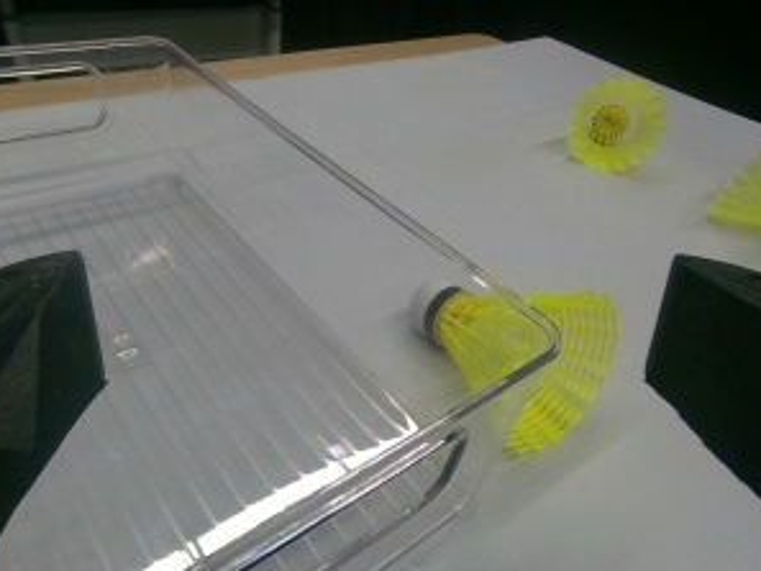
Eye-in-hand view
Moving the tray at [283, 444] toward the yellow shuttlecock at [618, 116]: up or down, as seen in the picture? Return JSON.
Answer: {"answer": "up"}
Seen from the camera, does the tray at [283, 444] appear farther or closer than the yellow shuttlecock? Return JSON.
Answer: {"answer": "closer"}
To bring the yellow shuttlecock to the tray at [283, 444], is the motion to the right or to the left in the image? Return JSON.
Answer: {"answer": "left"}
